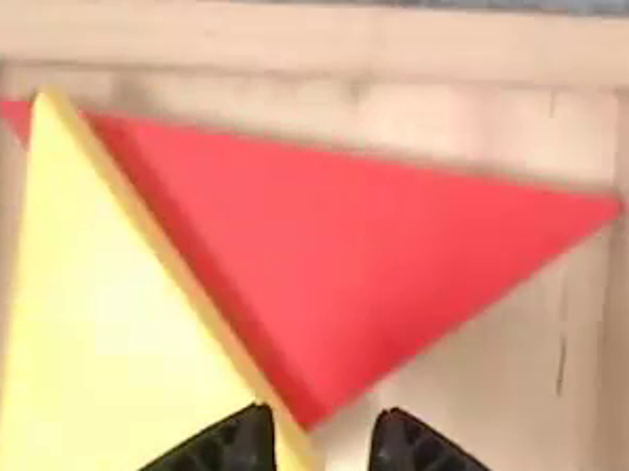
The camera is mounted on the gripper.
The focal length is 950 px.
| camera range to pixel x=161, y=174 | 14.6 centimeters. |
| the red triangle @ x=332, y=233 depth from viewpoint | 14.5 centimeters. |
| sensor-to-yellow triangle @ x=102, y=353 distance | 14.3 centimeters. |
